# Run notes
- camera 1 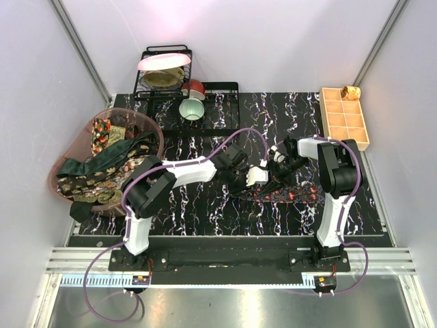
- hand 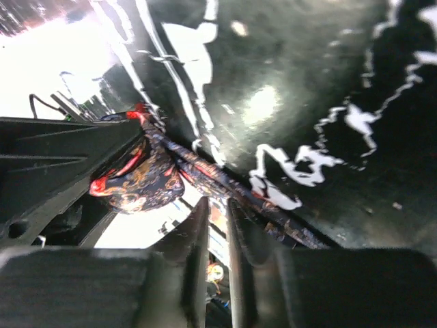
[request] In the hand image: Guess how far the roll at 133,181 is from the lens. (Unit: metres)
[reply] About 0.147 metres.
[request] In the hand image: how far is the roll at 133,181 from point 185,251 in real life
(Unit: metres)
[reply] About 0.082 metres.
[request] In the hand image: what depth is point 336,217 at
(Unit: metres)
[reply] About 0.082 metres.
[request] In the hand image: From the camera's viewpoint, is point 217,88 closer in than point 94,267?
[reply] No.
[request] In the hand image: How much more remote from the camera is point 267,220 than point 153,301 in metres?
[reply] About 0.080 metres.
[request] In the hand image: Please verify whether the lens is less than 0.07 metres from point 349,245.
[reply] No.
